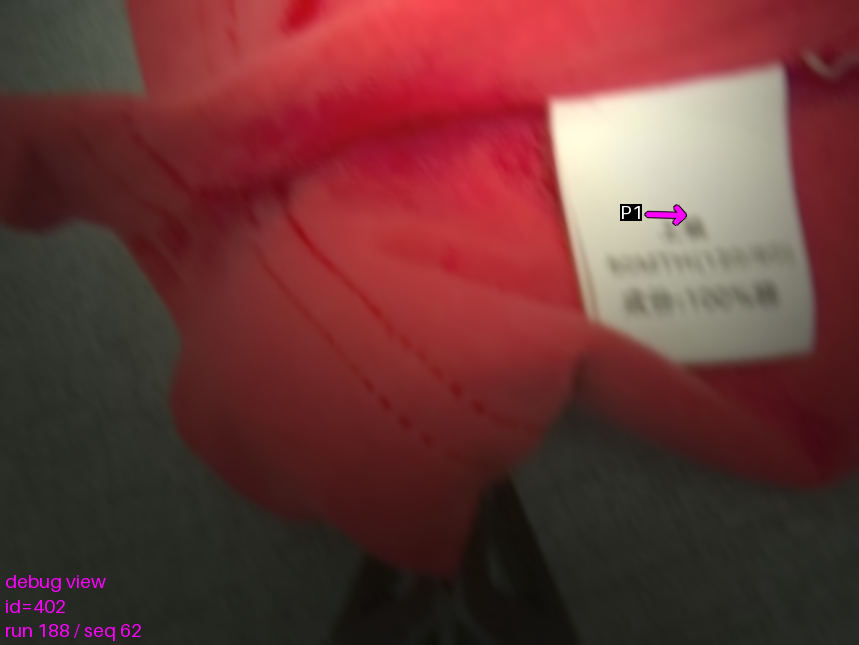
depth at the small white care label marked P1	0.10 metres
